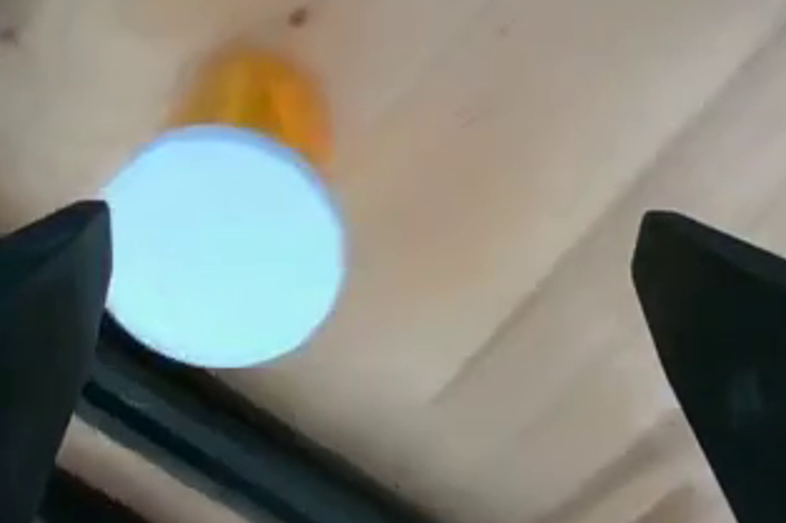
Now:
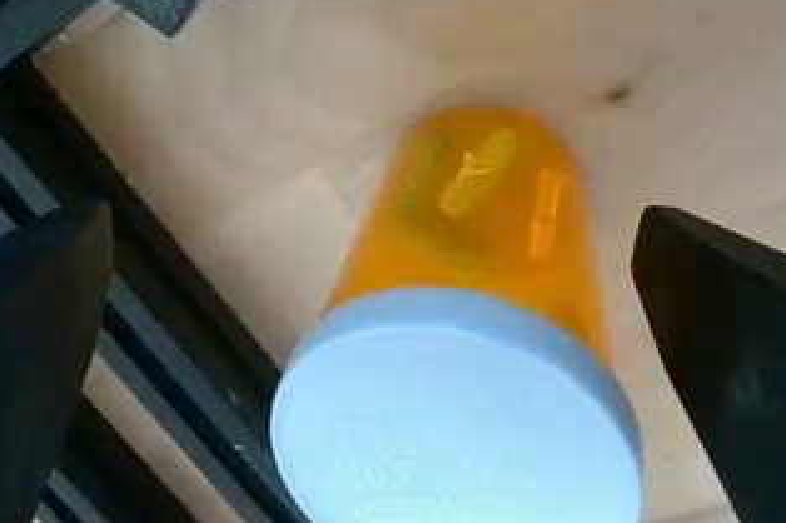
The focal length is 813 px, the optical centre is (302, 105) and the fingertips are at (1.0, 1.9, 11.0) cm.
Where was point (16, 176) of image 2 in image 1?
out of view
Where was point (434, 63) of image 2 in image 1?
[173, 43]
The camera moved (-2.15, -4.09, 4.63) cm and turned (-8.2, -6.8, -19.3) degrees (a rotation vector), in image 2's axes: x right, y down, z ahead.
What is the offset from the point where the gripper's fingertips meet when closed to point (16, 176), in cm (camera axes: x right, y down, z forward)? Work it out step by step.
Same point in image 1: out of view, so can't triangulate
Depth by eye ≈ 16.0 cm
Right of the camera = (x - centre x) × depth / focal length = (16 - 302) × 16.0 / 813 = -5.6 cm
Down from the camera = (y - centre y) × depth / focal length = (176 - 105) × 16.0 / 813 = 1.4 cm
From the fingertips = (right, down, depth) - fingertips = (-5.6, 1.4, 16.0) - (1.0, 1.9, 11.0) = (-6.6, -0.5, 5.0) cm
Between the fingers? no
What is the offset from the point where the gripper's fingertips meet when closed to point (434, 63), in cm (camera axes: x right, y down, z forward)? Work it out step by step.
Same point in image 1: (173, 43)
Lens distortion: small
With the camera's turn undone = (173, 43) rotated by (8.2, 6.8, 19.3) degrees = (315, -97)
Disparity in y = -97 - 63 = -160 px
Pixels from centre = -97 - 105 = -202 px
Depth = (focal length × move down - pixels from centre × move ahead) / disparity = (813 × (-4.09) - (-202) × 4.63) / (-160) = (-3325.17 - (-935.26)) / (-160) = -2389.91 / (-160) = 14.9 cm
Right of the camera = (x - centre x) × depth / focal length = (434 - 302) × 14.9 / 813 = 2.4 cm
Down from the camera = (y - centre y) × depth / focal length = (63 - 105) × 14.9 / 813 = -0.8 cm
From the fingertips = (right, down, depth) - fingertips = (2.4, -0.8, 14.9) - (1.0, 1.9, 11.0) = (1.4, -2.7, 3.9) cm
Between the fingers? no
